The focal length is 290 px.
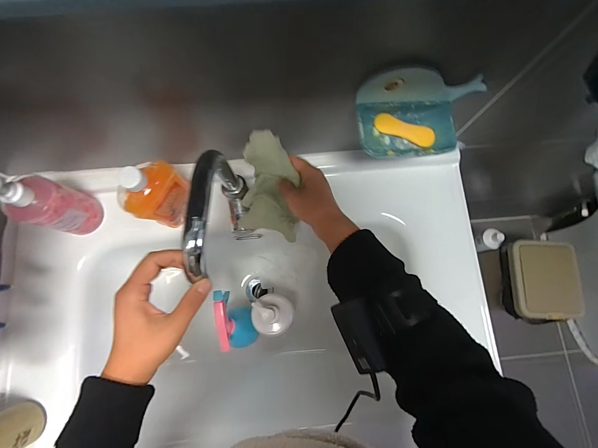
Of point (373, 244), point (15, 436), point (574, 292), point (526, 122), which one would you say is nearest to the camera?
point (373, 244)

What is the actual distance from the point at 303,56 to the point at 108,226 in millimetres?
451

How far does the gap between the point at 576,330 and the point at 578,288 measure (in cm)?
42.9

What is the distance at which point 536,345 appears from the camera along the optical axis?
1369 millimetres

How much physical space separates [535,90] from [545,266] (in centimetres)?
81.6

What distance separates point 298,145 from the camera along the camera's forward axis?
1.803ft

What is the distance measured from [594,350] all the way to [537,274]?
50.4 centimetres

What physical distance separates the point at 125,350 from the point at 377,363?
0.231 metres

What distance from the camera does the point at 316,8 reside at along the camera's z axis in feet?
1.420

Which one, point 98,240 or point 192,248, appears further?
point 98,240

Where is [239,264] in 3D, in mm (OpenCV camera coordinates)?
(-133, 92, 655)

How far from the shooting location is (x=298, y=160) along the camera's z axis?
41.4 cm

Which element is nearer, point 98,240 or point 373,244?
point 373,244

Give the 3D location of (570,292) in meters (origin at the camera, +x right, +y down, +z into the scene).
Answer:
(0.950, 0.242, 1.024)

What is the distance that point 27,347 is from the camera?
48.6cm

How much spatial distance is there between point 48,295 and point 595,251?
1682 mm

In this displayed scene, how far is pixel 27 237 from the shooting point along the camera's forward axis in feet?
1.700

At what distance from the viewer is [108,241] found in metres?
0.532

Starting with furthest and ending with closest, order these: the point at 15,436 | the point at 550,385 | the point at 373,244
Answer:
the point at 550,385 > the point at 15,436 > the point at 373,244

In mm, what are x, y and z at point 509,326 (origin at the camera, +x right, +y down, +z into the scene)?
(1057, 515, 1470)

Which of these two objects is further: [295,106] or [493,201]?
[493,201]

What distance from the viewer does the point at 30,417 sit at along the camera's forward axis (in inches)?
17.12

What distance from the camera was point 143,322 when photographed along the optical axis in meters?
0.269
